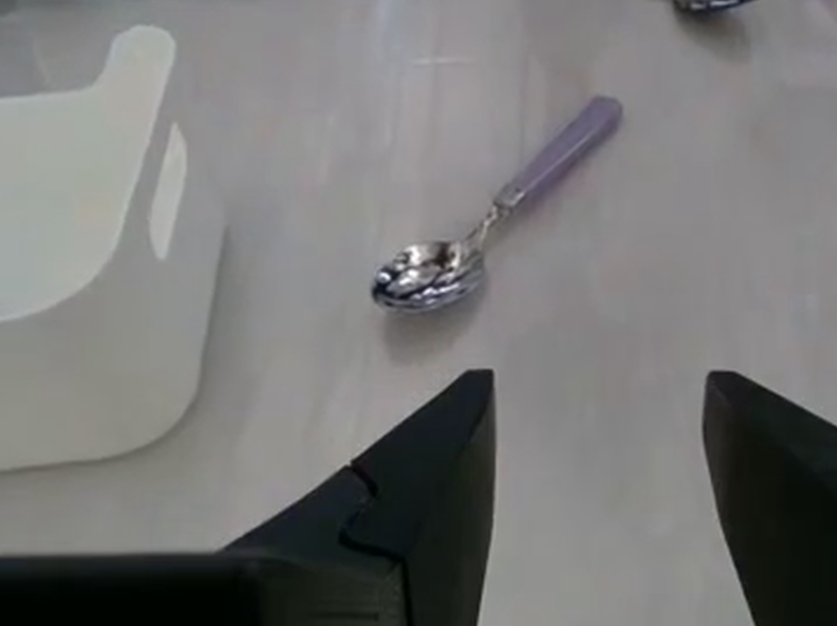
I wonder which is closer to the gripper fingertips, the white bin near x=1, y=223 or the silver spoon near x=433, y=274.
=> silver spoon
